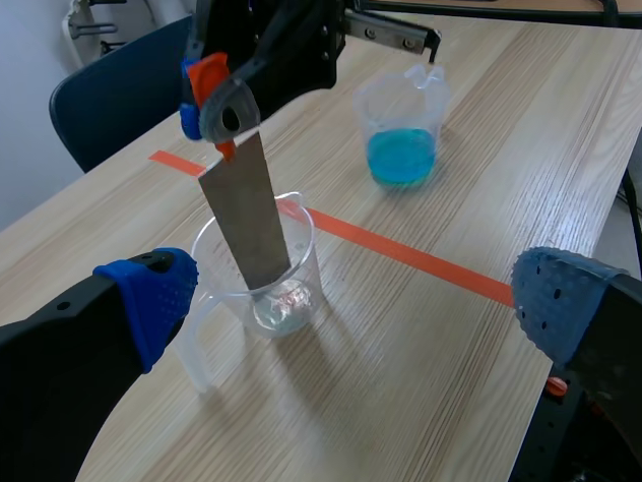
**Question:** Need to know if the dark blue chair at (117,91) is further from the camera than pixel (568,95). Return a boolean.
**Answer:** true

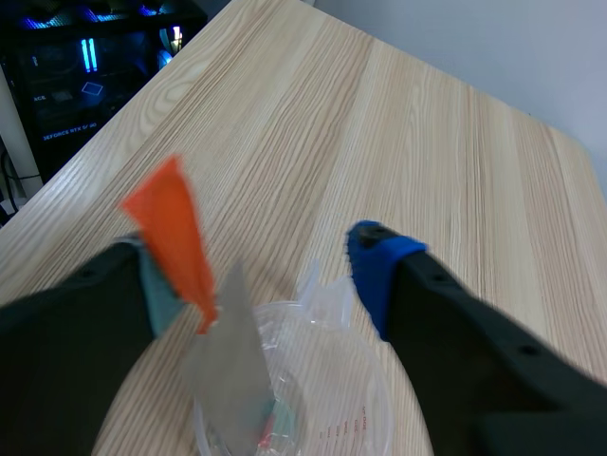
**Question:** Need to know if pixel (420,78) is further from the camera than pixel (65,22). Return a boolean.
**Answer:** false

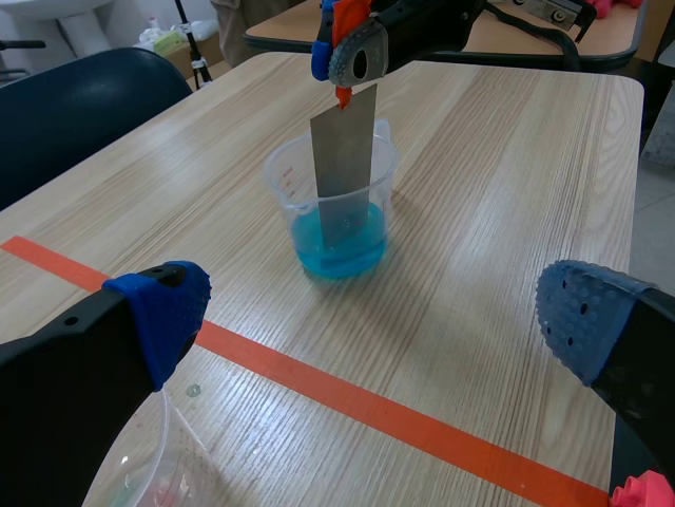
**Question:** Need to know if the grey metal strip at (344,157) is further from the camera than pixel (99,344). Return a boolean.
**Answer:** true

